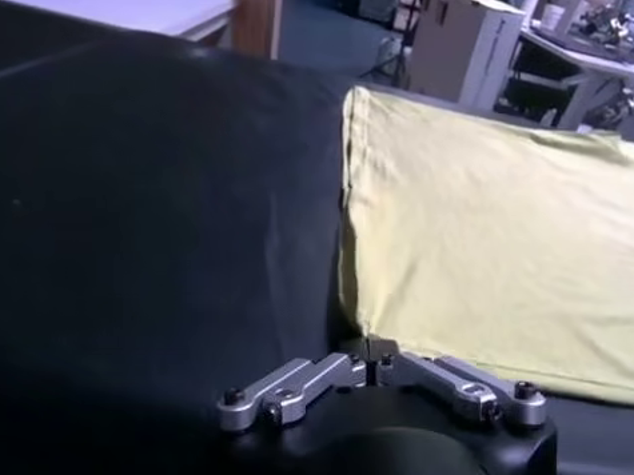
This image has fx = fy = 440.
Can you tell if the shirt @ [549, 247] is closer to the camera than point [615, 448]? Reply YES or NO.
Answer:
NO
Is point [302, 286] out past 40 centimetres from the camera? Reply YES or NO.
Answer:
NO
